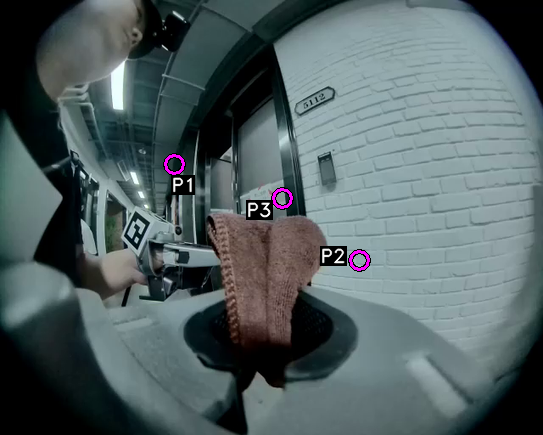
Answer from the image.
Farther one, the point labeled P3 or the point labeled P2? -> point labeled P3
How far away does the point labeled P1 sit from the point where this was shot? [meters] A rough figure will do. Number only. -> 3.0
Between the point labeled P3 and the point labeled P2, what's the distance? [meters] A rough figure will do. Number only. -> 0.7
